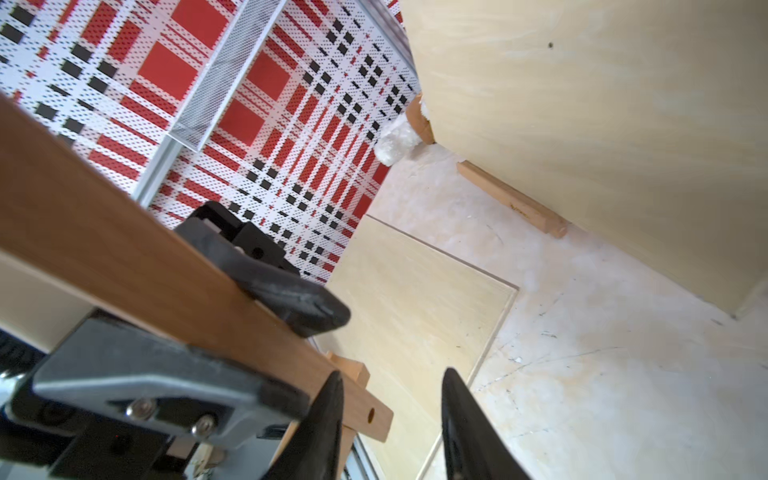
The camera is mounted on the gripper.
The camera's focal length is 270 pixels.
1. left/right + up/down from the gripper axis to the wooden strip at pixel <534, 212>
17.2 centimeters right / 3.1 centimeters down
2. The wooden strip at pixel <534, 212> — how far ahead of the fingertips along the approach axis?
~23.4 centimeters
